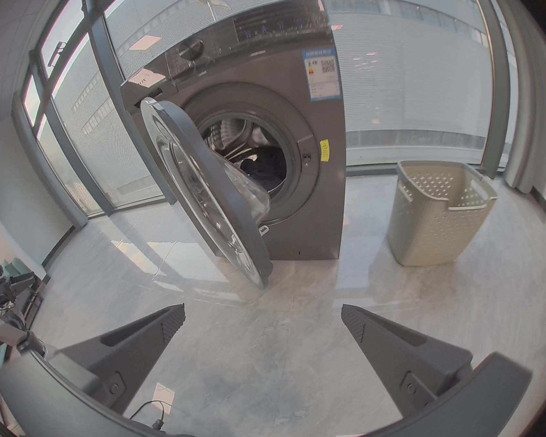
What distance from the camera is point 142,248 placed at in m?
1.048

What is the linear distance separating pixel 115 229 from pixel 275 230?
1945 mm

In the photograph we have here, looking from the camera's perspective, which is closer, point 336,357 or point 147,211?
point 336,357

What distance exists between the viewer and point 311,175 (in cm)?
44.8

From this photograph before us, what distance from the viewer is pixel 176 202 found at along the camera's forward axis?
1486 millimetres

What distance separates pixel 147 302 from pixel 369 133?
5.584ft

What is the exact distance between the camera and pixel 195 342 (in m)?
0.524

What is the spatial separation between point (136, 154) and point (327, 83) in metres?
1.754

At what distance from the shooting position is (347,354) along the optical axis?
1.382 feet

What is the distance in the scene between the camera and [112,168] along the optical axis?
4.511 ft

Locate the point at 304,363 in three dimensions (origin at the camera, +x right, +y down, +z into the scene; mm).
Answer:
(109, 463, 428)

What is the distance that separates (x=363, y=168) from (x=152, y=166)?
5.673 feet

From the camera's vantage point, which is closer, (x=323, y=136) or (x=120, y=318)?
(x=323, y=136)

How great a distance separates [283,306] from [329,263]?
267mm

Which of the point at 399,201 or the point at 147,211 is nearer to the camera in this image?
the point at 399,201

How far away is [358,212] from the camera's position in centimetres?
88.8

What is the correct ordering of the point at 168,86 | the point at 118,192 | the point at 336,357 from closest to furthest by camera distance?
the point at 168,86
the point at 336,357
the point at 118,192

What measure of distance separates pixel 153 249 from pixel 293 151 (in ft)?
3.772

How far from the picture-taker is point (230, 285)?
706 millimetres

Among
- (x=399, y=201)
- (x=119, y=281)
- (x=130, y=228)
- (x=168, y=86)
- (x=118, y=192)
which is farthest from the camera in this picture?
(x=118, y=192)

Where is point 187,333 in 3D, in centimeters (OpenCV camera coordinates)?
(-34.9, 48.0, 55.6)

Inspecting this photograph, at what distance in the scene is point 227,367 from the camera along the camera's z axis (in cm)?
44.7

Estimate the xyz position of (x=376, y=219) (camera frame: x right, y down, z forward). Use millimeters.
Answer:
(549, 2, 820)
